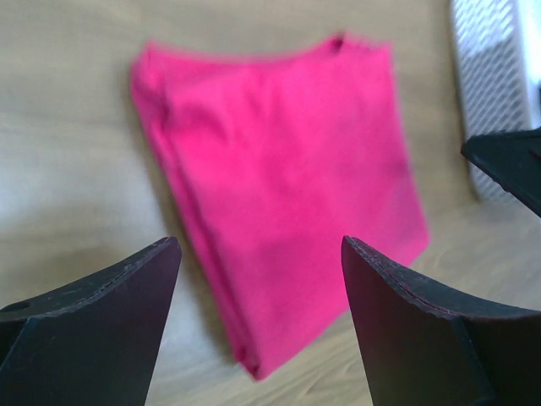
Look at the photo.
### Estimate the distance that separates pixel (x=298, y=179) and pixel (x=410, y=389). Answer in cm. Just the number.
16.9

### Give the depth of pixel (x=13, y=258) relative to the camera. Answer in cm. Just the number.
15.8

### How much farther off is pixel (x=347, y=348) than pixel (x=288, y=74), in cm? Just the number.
5.9

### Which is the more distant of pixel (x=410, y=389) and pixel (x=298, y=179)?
pixel (x=298, y=179)

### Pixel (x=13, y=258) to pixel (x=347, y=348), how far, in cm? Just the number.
25.1

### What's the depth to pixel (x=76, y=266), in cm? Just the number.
17.3

